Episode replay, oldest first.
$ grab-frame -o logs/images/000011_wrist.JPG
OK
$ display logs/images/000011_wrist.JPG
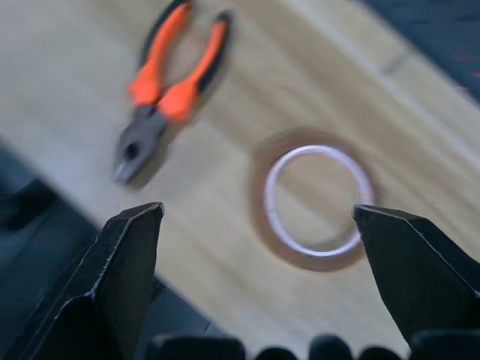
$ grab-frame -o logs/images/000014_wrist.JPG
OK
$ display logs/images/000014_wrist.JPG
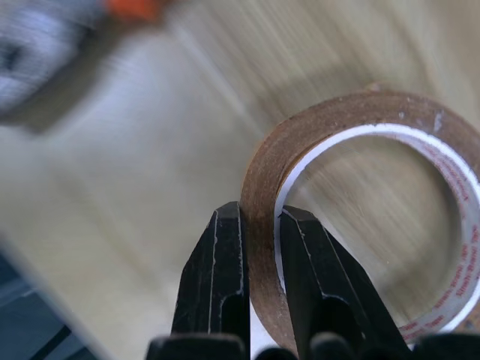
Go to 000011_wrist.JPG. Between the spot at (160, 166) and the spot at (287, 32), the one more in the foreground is the spot at (160, 166).
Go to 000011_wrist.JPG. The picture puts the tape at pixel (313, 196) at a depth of 8.4 inches.
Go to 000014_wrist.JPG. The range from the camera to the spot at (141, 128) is 4.8 inches.
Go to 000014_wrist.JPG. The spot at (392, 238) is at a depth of 4.9 inches.
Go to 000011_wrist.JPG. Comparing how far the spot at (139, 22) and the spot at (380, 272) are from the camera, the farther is the spot at (139, 22).
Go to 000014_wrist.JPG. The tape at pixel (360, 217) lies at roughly 4.8 inches from the camera.
